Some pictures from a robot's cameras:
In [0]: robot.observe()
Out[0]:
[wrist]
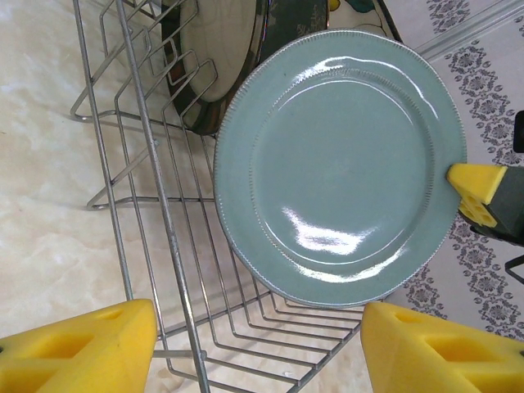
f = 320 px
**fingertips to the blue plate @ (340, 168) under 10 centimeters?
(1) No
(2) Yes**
(1)

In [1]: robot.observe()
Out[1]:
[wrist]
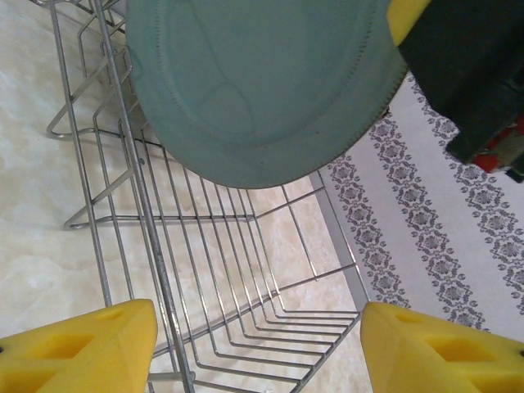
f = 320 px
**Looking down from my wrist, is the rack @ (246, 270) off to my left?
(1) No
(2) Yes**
(2)

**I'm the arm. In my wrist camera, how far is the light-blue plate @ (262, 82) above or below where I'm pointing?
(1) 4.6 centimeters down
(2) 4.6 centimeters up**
(2)

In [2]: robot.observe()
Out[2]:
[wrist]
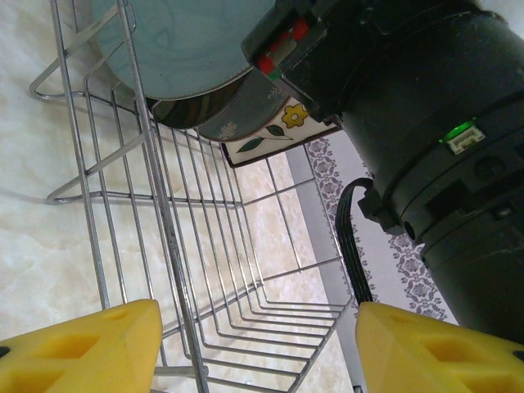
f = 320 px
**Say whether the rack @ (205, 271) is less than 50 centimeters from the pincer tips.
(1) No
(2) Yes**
(2)

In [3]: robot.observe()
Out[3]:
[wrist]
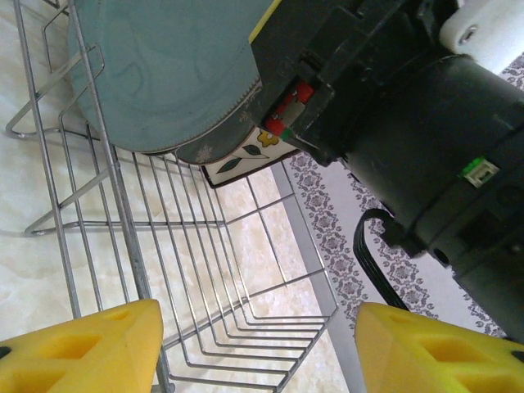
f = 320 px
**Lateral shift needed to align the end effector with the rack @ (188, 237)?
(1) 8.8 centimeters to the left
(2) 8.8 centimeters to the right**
(1)

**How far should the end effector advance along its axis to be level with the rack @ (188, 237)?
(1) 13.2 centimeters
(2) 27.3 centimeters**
(2)

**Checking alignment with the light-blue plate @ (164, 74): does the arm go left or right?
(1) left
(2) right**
(1)

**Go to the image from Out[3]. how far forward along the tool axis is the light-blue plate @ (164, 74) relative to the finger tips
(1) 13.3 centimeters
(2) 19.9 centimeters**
(2)

